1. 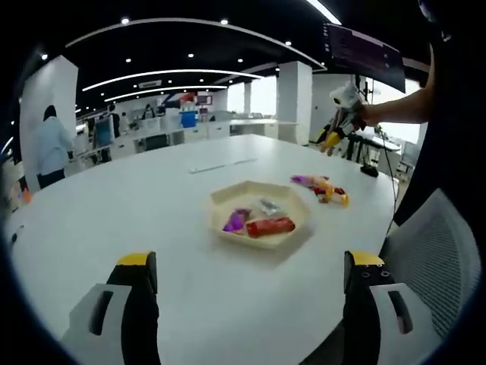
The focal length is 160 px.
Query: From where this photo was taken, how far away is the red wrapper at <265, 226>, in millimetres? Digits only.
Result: 279
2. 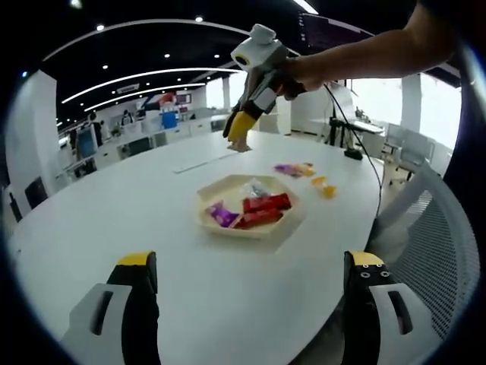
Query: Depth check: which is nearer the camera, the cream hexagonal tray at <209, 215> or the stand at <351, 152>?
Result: cream hexagonal tray
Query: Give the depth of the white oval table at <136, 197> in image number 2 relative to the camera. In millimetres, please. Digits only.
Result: 393
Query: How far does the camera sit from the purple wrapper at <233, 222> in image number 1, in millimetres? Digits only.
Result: 287
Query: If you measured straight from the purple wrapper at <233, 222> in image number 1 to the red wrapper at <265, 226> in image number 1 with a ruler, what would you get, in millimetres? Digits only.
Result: 60
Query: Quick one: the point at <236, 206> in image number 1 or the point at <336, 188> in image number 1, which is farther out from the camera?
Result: point at <336, 188> in image number 1
